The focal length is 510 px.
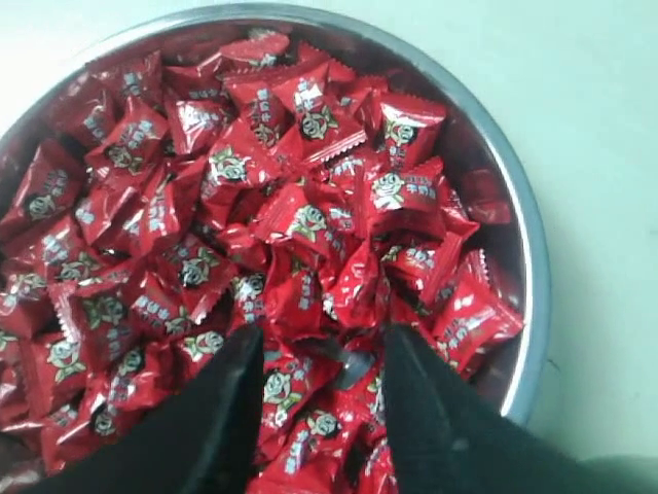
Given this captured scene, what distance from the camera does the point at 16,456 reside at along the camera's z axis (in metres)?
0.185

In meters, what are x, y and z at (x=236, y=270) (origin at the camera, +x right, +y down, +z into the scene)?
(-0.037, 0.018, 0.206)

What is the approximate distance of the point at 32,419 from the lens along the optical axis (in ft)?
0.614

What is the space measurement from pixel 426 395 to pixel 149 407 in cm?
12.7

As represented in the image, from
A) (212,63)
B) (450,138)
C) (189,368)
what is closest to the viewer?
(189,368)

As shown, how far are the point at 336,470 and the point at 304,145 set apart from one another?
126 millimetres

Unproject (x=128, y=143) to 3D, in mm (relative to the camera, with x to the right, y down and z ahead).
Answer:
(-86, -35, 219)

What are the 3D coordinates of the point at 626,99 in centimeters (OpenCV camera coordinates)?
(14.1, -5.9, 24.1)

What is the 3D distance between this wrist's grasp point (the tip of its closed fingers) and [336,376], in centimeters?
8.2

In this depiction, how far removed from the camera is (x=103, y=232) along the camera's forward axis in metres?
0.210

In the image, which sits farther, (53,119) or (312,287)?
(53,119)

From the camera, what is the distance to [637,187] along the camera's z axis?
0.225m

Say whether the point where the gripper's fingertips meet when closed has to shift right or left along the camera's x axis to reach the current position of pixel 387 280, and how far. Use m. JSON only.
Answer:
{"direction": "right", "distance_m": 0.022}

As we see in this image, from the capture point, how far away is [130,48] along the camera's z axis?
0.222m

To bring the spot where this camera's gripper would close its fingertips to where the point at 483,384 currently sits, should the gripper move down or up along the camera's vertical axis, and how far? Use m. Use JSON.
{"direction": "down", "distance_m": 0.024}

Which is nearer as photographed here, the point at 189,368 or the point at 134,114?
the point at 189,368

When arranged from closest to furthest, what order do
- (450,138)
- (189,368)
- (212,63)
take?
(189,368) → (450,138) → (212,63)

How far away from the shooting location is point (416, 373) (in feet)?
0.302

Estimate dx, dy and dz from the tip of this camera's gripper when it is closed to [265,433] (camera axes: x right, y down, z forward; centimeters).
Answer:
(-2.1, 4.1, 5.8)

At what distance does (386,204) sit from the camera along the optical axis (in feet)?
0.620

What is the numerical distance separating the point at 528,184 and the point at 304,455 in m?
0.125

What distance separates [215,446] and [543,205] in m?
0.194

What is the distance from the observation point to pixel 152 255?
20.0cm

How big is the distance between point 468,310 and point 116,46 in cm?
18.3

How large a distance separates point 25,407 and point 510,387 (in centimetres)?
17.3

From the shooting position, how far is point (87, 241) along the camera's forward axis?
21.1 cm
